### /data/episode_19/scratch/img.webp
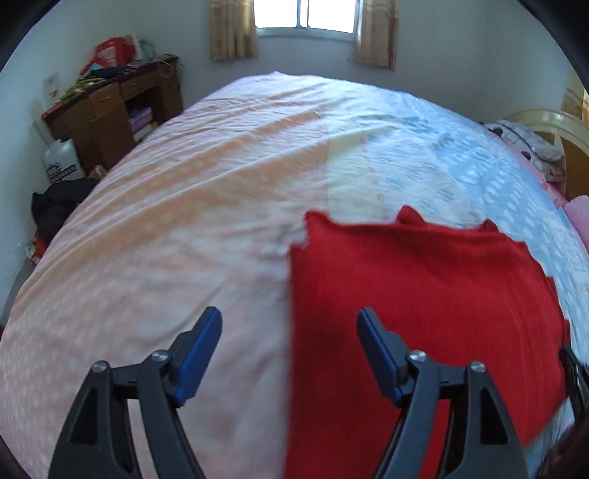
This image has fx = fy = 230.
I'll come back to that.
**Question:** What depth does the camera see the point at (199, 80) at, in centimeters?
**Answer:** 151.5

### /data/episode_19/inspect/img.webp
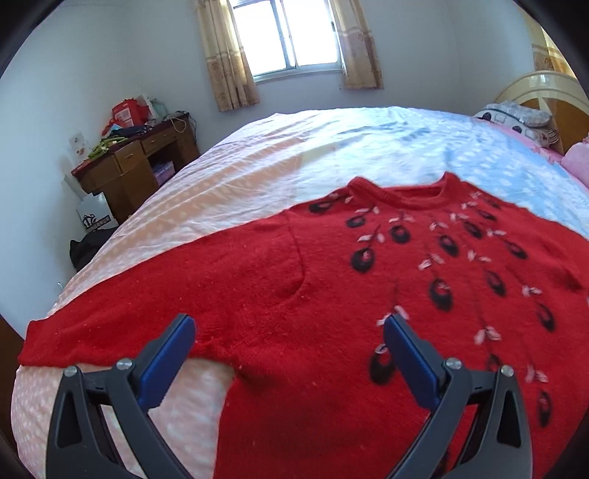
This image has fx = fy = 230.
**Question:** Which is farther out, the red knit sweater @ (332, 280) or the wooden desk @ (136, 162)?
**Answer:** wooden desk

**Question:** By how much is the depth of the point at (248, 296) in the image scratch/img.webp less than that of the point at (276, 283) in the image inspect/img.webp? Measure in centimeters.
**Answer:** 2.6

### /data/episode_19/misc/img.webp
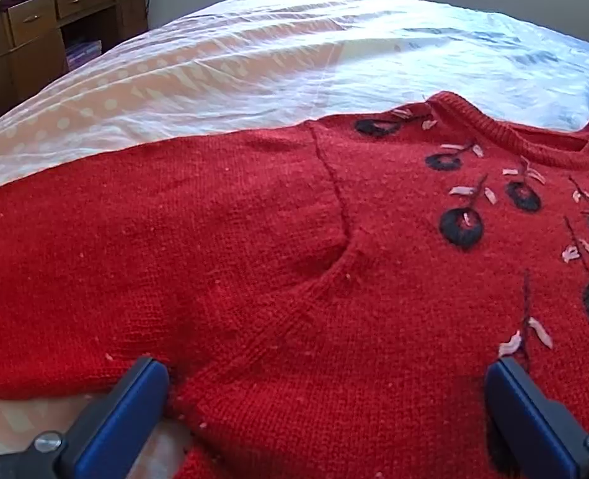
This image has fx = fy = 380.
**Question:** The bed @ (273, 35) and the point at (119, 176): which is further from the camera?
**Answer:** bed @ (273, 35)

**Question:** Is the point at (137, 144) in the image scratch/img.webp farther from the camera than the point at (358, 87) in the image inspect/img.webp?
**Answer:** no

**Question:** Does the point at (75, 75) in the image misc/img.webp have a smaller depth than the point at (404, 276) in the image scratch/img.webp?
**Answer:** no

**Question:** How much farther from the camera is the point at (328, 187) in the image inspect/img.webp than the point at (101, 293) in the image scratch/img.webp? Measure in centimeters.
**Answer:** 16.2

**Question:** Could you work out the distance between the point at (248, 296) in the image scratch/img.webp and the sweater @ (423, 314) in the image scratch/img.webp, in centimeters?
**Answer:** 13.3

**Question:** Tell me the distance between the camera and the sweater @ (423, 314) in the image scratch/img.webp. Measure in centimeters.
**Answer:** 14.5

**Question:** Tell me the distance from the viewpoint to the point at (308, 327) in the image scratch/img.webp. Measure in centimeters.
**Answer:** 13.5

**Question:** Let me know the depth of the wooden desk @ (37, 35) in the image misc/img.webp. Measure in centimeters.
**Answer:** 108.6

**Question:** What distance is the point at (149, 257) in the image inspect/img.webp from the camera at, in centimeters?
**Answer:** 23.8

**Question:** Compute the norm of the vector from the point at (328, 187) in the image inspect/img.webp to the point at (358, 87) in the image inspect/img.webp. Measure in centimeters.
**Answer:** 176.3

